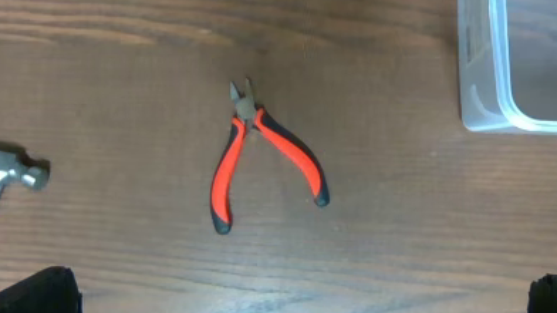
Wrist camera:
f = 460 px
**Question:** From the camera's view, does the hammer at pixel column 7, row 168 sit left or right of the gripper?
**Answer:** left

**Question:** Would the fingertips overshoot the level of the hammer at pixel column 7, row 168 were the gripper moved 4 inches forward along its axis?
**Answer:** no

